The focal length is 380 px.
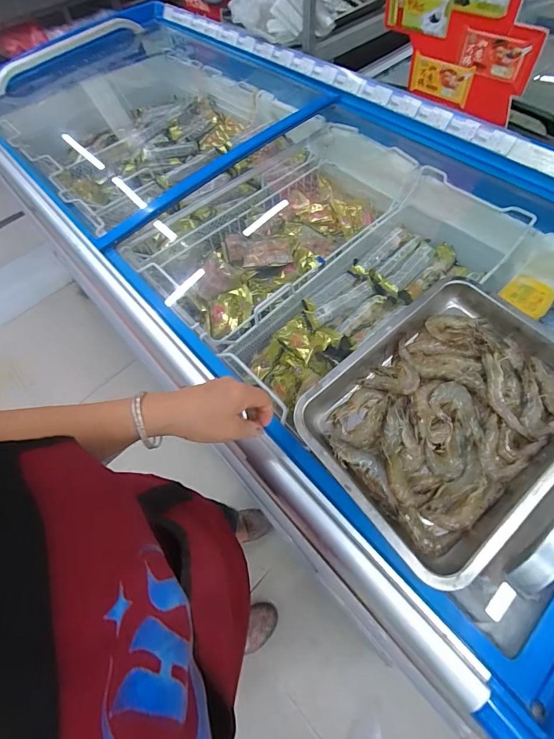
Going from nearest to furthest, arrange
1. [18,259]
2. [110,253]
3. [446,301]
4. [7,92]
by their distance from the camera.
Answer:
[446,301], [110,253], [7,92], [18,259]

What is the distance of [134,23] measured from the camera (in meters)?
1.27

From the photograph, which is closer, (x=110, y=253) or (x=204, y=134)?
(x=110, y=253)

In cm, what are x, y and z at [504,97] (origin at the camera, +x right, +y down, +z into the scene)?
(49.3, -59.5, 73.1)

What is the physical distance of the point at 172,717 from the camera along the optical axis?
0.27 m

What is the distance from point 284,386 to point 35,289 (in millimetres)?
1735

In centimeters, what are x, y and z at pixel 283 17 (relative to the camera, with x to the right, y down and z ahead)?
(1.9, -105.9, 96.7)

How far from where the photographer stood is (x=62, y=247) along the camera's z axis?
1.87m

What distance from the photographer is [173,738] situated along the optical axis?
259 mm

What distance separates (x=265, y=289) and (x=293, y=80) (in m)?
0.72

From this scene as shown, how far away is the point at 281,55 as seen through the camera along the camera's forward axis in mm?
1057

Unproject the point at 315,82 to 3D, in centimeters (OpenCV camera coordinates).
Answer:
(11.7, -88.8, 102.6)

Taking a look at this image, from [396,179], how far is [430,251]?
0.781 ft

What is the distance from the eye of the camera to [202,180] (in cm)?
85.4

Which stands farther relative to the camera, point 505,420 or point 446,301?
point 446,301

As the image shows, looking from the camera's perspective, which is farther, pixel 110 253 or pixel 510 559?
pixel 110 253

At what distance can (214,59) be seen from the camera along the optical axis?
1.31 m

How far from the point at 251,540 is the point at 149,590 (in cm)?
108.3

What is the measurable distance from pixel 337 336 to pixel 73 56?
1354 millimetres

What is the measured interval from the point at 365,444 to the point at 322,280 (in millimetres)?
534

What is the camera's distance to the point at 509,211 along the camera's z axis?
81.6 cm

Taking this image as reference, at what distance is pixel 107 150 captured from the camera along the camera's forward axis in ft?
4.19

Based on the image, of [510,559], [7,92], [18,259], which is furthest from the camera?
[18,259]
